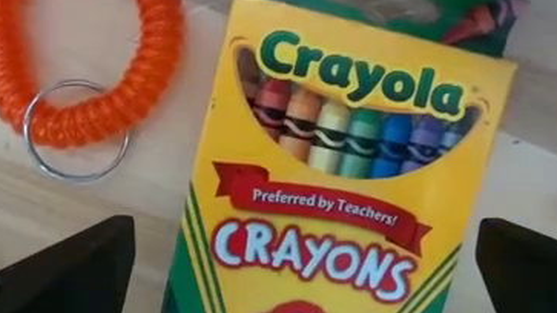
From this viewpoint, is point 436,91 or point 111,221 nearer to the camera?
point 111,221

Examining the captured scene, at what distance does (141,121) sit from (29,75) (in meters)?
0.029

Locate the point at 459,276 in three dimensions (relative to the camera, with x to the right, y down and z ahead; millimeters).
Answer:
(50, 34, 141)

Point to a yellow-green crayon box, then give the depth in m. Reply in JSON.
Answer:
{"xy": [346, 172], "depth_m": 0.123}

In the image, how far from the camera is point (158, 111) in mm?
126

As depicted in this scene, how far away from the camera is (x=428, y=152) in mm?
125

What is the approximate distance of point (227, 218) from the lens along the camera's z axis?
12.2cm

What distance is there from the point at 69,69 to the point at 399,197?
88 mm

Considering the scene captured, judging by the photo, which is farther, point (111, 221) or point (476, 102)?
point (476, 102)

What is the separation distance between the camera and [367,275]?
0.419 feet

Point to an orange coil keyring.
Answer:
(77, 26)

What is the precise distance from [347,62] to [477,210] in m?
0.057

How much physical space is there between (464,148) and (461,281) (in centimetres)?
4.1

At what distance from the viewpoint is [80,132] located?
117mm

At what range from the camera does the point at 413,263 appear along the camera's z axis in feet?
0.422

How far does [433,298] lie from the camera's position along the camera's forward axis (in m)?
0.131

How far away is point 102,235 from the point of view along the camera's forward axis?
3.61 inches

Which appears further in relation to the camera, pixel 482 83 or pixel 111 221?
pixel 482 83

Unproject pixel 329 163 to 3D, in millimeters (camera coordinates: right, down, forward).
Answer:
(12, 2, 122)
